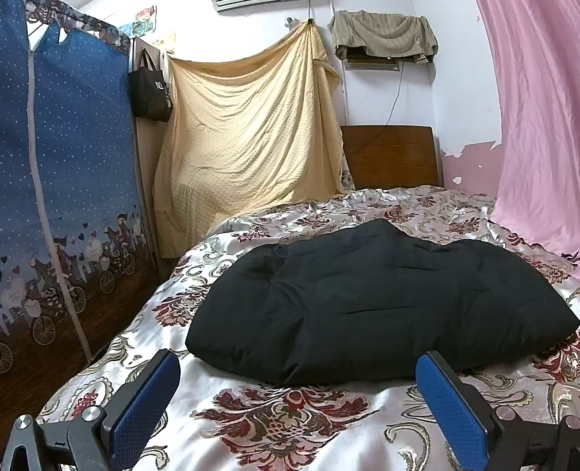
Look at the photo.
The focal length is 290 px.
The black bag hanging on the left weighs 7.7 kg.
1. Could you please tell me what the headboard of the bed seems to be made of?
Brown wood
2. Give me the range from the camera to the surface at (x=484, y=203).
Approx. 3.6 feet.
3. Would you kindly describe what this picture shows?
A bedroom seen from a gripper's camera, with a puffy black item lying on a bed with a patterned cover, and draped yellow, blue and pink fabrics around it.
4. Which is the closer of the two, the wooden headboard at (x=391, y=156) or the surface at (x=216, y=155)?
The surface at (x=216, y=155).
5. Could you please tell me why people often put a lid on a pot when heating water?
A lid keeps the heat in, so the water boils faster.
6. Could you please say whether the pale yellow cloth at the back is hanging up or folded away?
Hanging up, loosely draped
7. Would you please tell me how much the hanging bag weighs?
The hanging bag weighs 7.7 kg.
8. Next: the yellow blanket at (x=252, y=135) or the black padded garment at (x=372, y=301), which is closer to the camera?
The black padded garment.
